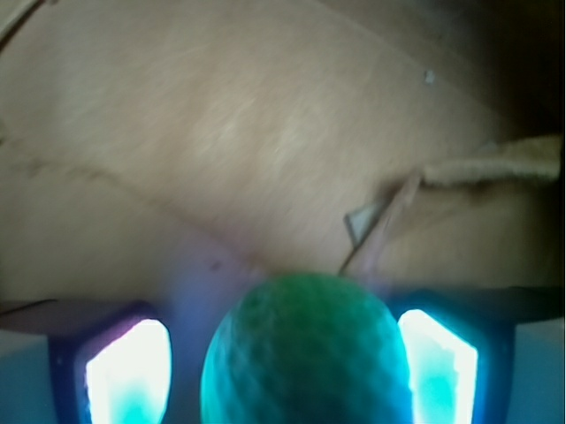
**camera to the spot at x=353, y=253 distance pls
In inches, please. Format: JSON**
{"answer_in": 2.9}

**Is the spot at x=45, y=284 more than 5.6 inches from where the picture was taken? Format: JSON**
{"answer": false}

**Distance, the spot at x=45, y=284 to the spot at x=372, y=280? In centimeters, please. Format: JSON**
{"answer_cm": 8.0}

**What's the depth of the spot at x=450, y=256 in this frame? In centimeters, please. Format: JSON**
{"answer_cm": 7.5}

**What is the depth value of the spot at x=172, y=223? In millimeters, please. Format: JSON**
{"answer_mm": 69}

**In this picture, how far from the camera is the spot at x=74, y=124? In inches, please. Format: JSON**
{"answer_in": 2.6}

